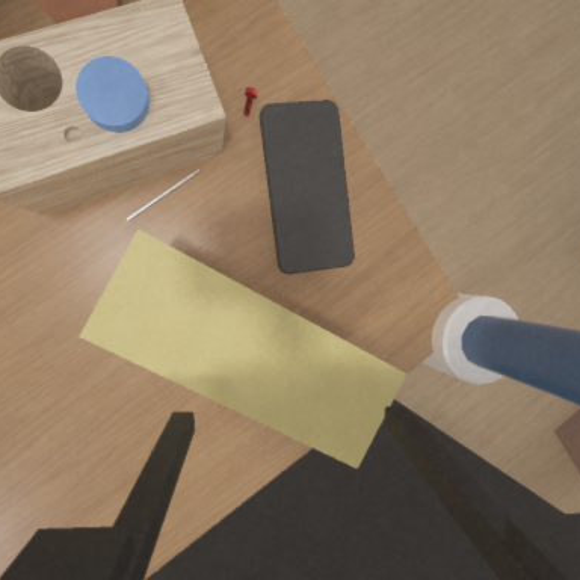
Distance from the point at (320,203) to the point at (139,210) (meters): 0.167
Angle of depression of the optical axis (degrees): 76
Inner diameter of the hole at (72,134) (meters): 0.011
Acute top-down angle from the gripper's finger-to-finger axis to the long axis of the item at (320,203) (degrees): 84
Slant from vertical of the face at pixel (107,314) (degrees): 90
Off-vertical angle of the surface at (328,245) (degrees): 90
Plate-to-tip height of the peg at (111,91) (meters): 0.012
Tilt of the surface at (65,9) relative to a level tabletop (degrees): 90
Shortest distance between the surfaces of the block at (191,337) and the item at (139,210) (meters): 0.038
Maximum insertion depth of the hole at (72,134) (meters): 0.006
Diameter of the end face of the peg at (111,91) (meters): 0.043
